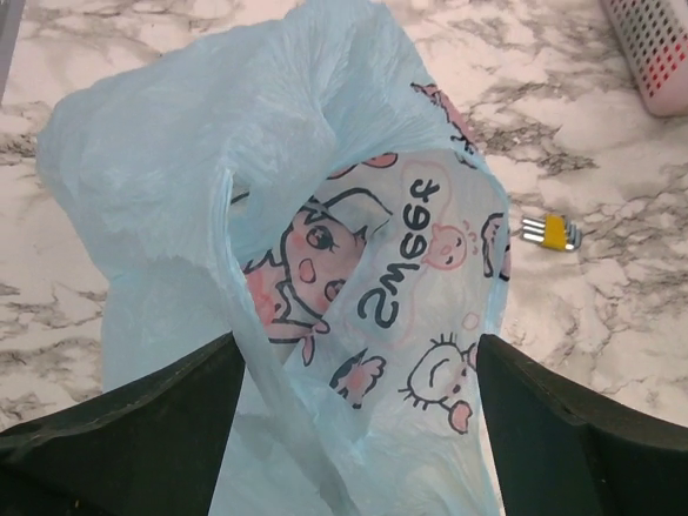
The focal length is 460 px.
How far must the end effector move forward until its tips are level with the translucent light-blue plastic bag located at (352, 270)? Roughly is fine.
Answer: 17 centimetres.
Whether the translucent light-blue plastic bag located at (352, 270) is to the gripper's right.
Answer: Nope.
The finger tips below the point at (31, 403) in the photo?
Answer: Nope.
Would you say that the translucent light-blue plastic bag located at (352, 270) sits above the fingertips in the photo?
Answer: Yep.
